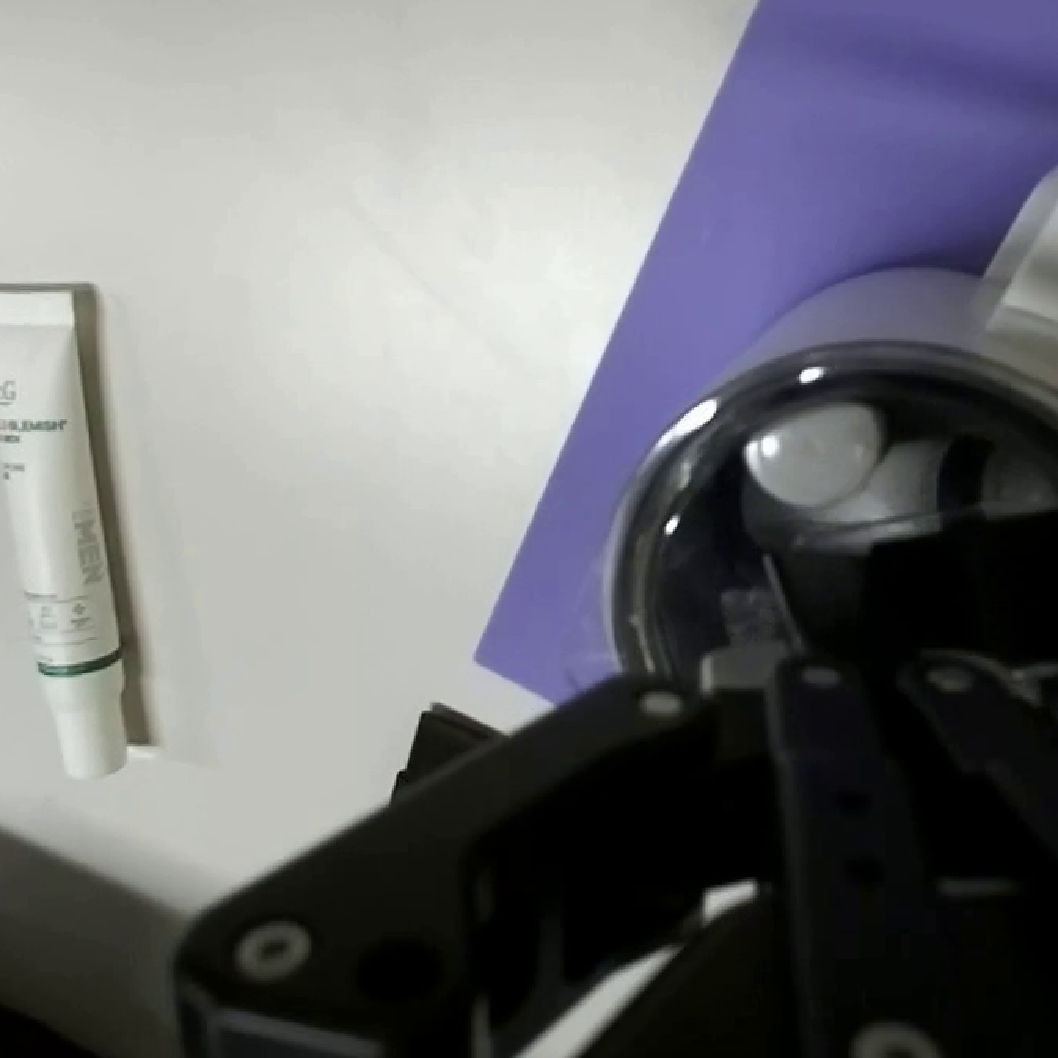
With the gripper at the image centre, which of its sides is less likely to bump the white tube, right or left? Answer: right
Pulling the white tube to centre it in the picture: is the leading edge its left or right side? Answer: right
